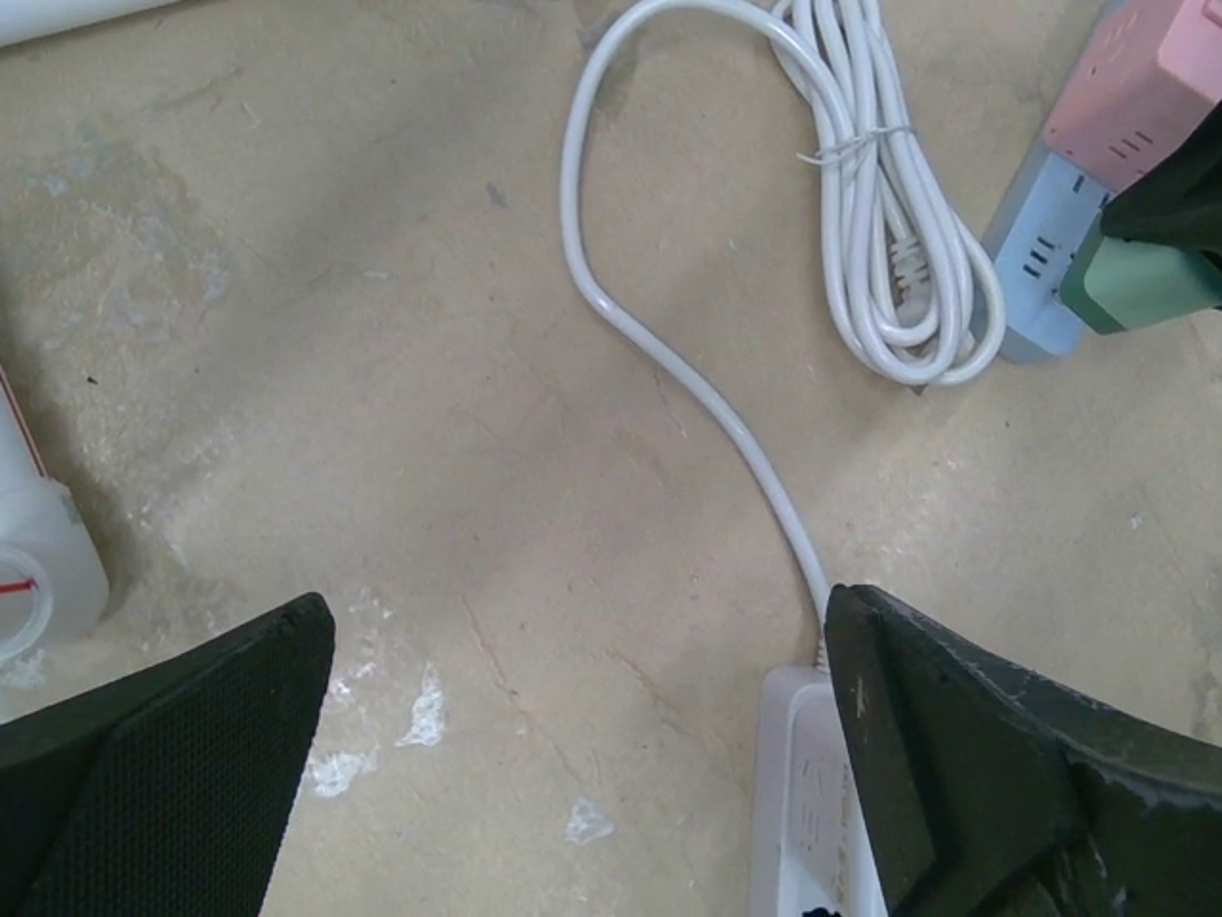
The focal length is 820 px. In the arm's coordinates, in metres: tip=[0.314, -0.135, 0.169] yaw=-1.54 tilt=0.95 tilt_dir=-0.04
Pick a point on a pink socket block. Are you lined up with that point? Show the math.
Pink socket block: at (1171, 52)
Going straight down, the gripper lands at: (562, 573)
Offset right in the image: about 0.184 m
Offset up in the image: about 0.165 m
Image right, in the arm's axes = (cos(yaw), sin(yaw)) = (cos(-1.54), sin(-1.54)) = (0.031, -1.000)
Image up, in the arm's axes = (-sin(yaw), cos(yaw)) = (1.000, 0.031)
Move = offset right * image right + offset up * image up = 0.184 * (0.031, -1.000) + 0.165 * (1.000, 0.031) = (0.171, -0.179) m
Target = tip + move = (0.314, -0.135) + (0.171, -0.179) = (0.485, -0.314) m
Distance to move = sqrt(0.171^2 + (-0.179)^2) = 0.248 m
Lined up (within 0.02 m)? 0.248 >= 0.02, so no
